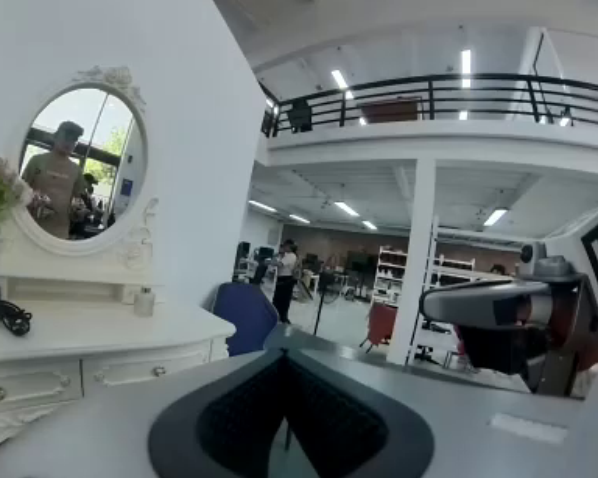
the surface at (313, 39) to the surface at (382, 123) depth separation: 0.5 m
the surface at (366, 265) to the surface at (436, 224) depth separation: 2.8 m
the surface at (178, 209) to the surface at (103, 240) depth separation: 0.3 m
the surface at (103, 240)–the surface at (313, 39) distance: 4.4 m
